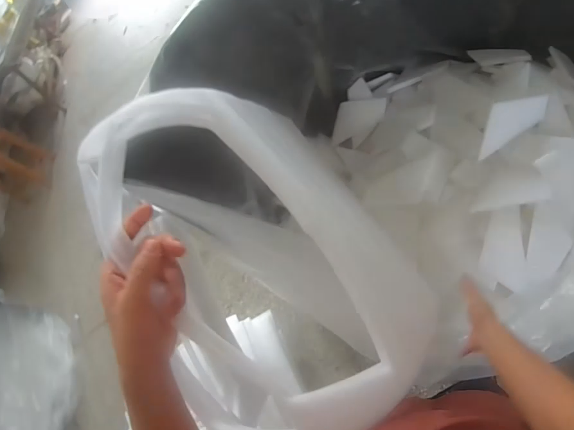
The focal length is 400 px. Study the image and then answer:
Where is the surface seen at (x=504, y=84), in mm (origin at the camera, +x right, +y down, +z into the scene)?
(522, -335, 829)

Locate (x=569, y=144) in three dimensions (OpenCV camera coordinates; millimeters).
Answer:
(594, -161, 678)

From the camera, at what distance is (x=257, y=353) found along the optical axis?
1.176 m

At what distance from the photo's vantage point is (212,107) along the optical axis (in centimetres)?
52.4

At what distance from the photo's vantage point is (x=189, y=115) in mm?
494

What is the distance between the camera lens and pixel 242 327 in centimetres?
128.2

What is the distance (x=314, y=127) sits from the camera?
3.667ft

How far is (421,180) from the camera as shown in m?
0.906

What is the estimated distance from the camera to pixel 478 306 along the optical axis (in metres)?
0.536

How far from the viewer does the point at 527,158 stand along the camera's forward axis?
727mm

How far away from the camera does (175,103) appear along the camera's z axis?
19.48 inches

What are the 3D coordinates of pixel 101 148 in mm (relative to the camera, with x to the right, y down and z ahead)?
(-219, -76, 418)
